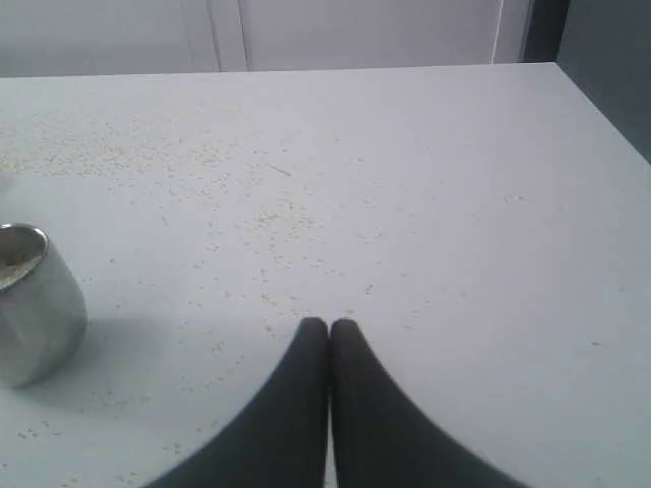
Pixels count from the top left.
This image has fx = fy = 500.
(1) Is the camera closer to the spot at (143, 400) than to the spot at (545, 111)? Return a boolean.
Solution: true
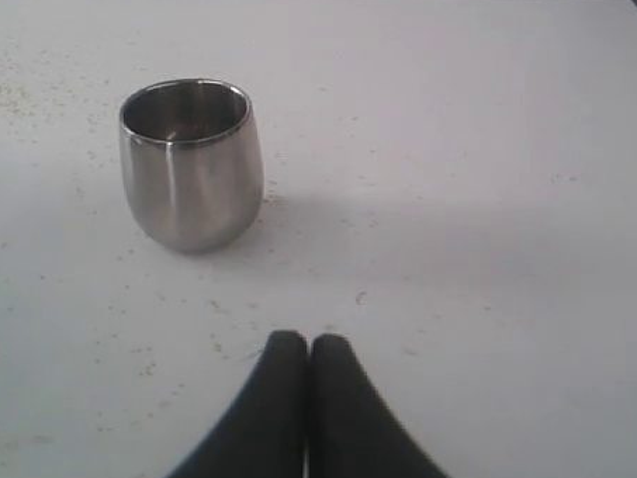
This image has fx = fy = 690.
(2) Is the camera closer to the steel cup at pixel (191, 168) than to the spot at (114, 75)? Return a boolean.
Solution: true
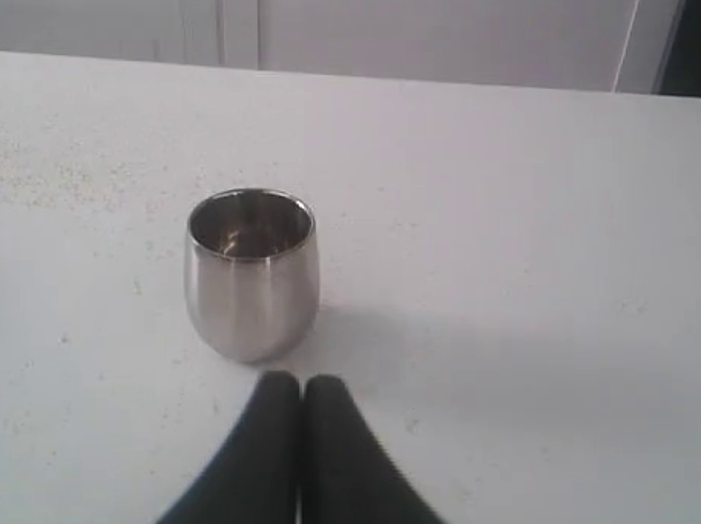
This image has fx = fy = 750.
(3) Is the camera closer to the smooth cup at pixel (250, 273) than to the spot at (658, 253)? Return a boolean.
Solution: true
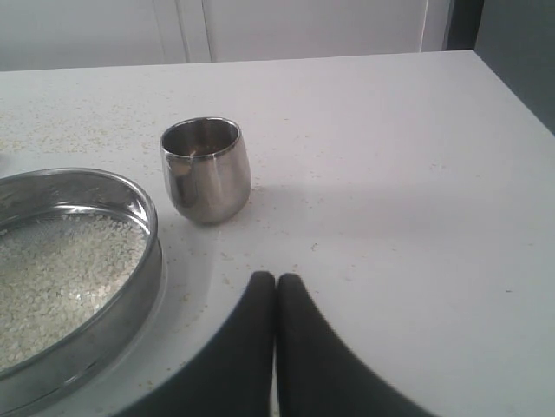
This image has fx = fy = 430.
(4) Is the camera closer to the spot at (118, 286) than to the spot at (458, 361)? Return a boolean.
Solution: false
